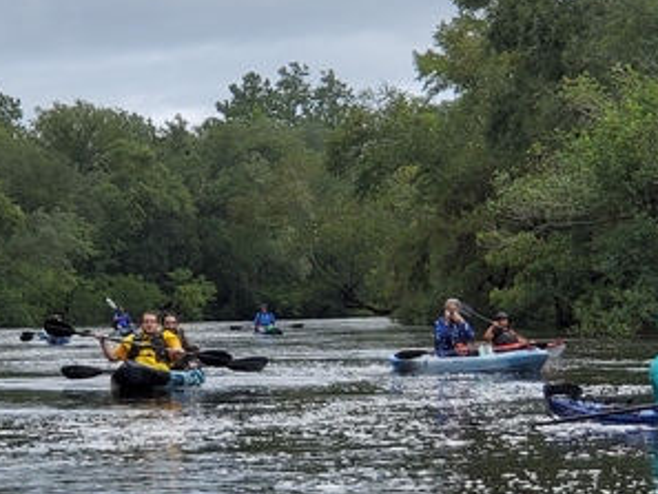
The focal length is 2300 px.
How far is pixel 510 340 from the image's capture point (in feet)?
129

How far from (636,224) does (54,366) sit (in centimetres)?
2488

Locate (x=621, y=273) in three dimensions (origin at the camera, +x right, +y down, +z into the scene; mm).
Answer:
(8744, 799, 68733)

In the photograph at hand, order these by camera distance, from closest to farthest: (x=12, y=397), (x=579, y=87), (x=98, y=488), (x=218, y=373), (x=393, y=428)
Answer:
(x=98, y=488)
(x=393, y=428)
(x=12, y=397)
(x=218, y=373)
(x=579, y=87)

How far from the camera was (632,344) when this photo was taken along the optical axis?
5700 cm

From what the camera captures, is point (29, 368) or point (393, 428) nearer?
point (393, 428)

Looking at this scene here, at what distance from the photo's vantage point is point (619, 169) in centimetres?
6516

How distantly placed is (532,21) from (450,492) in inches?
2222

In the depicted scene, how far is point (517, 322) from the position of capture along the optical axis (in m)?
78.3

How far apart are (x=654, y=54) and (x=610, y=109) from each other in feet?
20.3

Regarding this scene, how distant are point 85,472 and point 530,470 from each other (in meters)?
3.62

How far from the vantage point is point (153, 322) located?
33133 millimetres

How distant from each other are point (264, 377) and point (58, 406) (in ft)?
30.5

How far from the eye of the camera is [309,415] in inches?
1057

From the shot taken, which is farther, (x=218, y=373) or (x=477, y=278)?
(x=477, y=278)

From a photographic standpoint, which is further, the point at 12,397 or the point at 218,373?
the point at 218,373

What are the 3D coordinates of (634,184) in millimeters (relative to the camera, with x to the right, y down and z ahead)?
(8726, -1764, 65709)

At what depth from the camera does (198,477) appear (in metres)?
18.1

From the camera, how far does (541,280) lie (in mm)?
73409

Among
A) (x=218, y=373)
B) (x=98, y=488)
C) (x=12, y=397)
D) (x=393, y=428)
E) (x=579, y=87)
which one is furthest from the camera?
(x=579, y=87)

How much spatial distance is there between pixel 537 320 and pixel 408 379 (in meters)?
41.5

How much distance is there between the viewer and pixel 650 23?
71.6 metres

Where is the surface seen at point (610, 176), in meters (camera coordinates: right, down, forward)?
(8.01, -2.01, 65.53)
